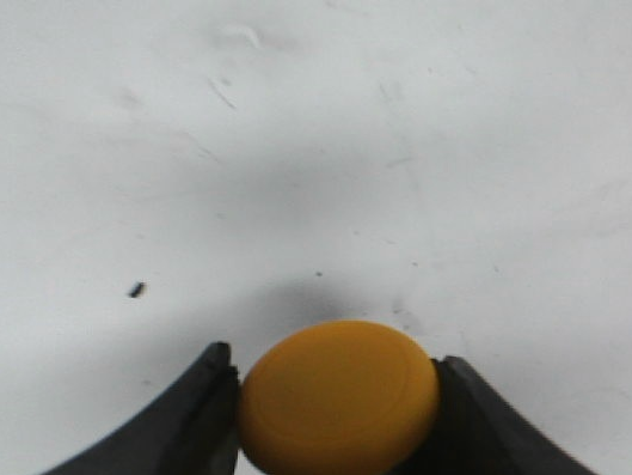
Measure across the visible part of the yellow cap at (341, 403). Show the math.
Physical size: about 3.7 cm
Edges: (239, 403), (437, 403)
Size in pixels = 437 - 239 = 198 px
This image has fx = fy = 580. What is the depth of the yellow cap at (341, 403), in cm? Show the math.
Depth = focal length * physical size / size in pixels = 580 * 3.7 / 198 = 10.8 cm
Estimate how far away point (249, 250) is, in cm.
19.6
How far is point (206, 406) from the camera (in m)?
0.095
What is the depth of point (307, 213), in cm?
19.8
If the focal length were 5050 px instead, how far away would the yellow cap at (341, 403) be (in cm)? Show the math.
Depth = focal length * physical size / size in pixels = 5050 * 3.7 / 198 = 94.4 cm
